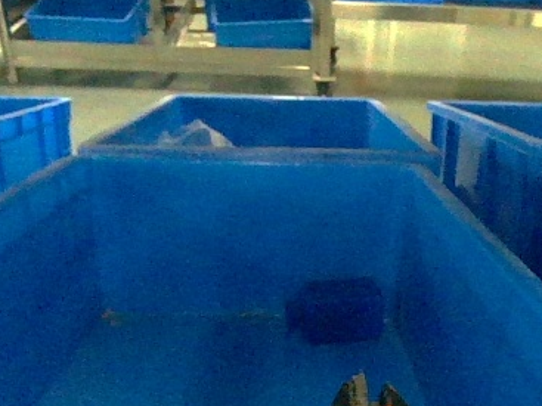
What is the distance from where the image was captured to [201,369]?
0.490 metres

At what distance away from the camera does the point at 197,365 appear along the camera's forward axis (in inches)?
19.56

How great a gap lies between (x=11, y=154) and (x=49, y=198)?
0.379 m

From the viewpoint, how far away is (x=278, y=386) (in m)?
0.467

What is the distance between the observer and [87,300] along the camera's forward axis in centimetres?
54.3

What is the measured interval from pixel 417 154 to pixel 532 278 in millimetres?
294

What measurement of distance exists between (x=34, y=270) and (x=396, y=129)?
0.466 m

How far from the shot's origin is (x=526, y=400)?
0.823 feet

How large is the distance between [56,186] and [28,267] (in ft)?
0.261

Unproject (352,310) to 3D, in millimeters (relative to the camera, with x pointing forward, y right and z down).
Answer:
(513, 71, 94)

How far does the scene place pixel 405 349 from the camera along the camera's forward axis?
49.9cm

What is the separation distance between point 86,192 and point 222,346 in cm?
18.1

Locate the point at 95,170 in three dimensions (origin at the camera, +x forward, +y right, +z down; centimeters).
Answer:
(55.0, -15.4, -2.7)

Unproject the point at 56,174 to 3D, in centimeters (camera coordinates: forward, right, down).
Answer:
(48.9, -16.7, -2.1)

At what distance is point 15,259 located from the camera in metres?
0.414

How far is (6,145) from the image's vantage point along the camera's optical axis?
0.795m

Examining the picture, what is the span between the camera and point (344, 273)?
21.87 inches

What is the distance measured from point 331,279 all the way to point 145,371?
0.186 meters
